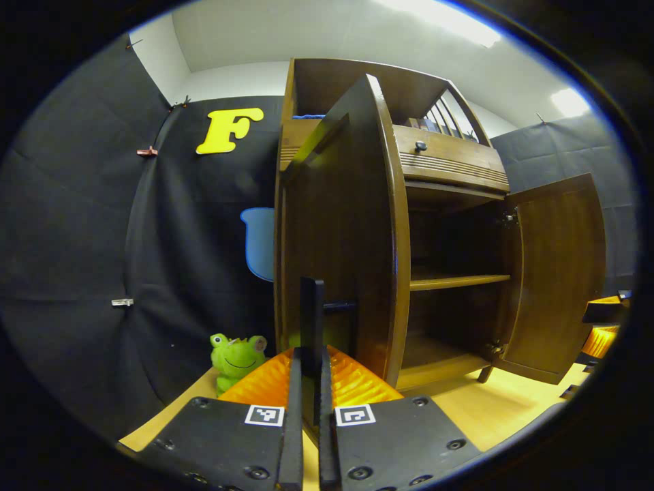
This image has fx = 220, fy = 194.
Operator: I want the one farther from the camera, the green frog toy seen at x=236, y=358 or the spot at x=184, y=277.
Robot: The spot at x=184, y=277
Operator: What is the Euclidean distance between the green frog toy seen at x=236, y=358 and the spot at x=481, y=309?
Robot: Approximately 66.8cm
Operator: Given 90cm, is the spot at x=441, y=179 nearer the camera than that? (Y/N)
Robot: Y
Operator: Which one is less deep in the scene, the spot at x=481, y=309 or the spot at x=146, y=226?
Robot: The spot at x=481, y=309
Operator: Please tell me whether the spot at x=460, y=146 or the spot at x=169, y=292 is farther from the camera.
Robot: The spot at x=169, y=292
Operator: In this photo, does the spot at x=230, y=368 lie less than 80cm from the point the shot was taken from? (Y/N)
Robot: Y
